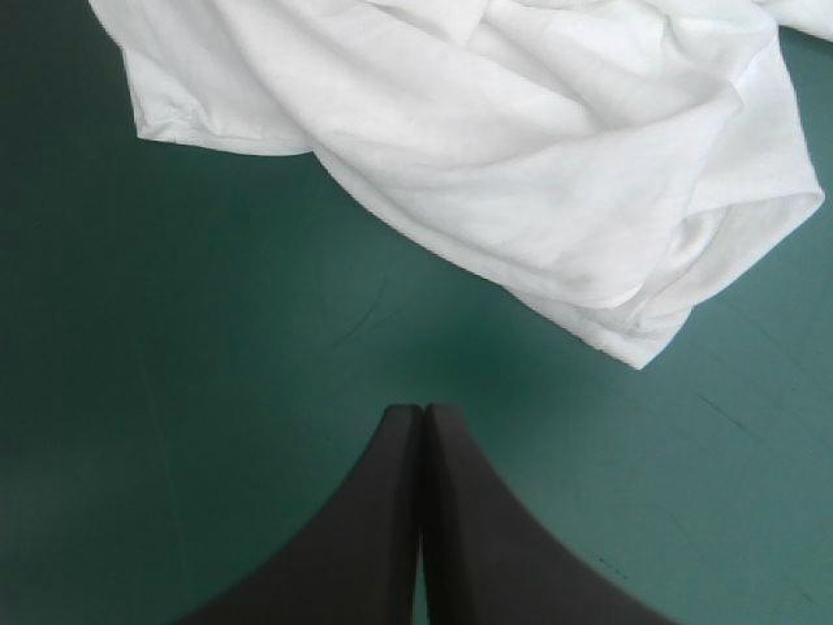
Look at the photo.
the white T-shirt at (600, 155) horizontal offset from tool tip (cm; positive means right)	6.6
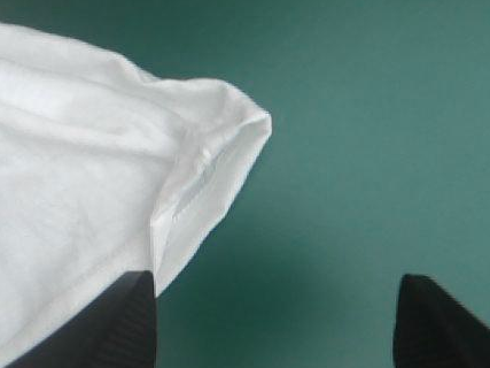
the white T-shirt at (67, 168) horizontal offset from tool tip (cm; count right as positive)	-7.7
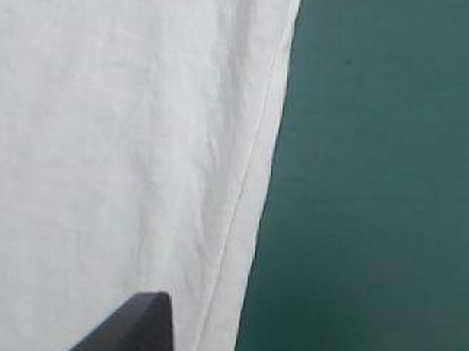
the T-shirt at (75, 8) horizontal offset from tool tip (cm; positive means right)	-10.1
